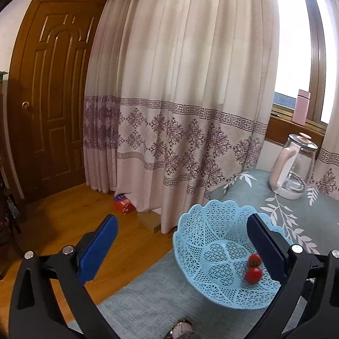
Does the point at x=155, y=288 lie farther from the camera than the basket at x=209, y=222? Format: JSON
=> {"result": false}
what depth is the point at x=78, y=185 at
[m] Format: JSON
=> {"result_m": 1.575}
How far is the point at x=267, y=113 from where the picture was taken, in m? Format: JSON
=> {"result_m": 0.559}
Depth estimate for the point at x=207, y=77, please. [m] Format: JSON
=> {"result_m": 0.608}
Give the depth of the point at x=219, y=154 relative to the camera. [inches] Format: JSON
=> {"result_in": 28.4}
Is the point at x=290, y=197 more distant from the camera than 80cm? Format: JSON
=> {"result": false}
